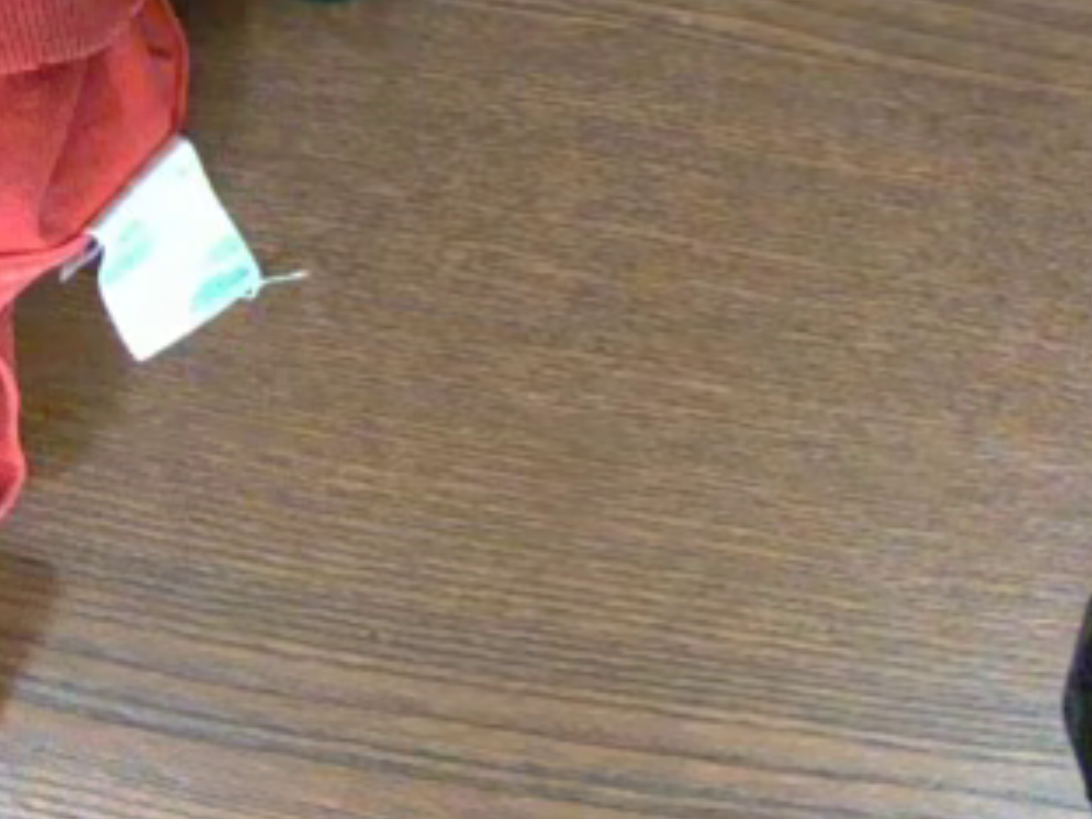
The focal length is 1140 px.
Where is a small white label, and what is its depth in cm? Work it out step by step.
Location: (180, 271)
Edges: (129, 190), (201, 322)
Apparent size = √((201 − 129)² + (322 − 190)²) = 150 px
Physical size ≈ 3.2 cm
Depth = focal length × physical size / apparent size = 1140 × 3.2 / 150 = 24.3 cm
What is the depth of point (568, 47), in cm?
24.9
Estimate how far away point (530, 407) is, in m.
0.238
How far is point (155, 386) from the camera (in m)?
0.242
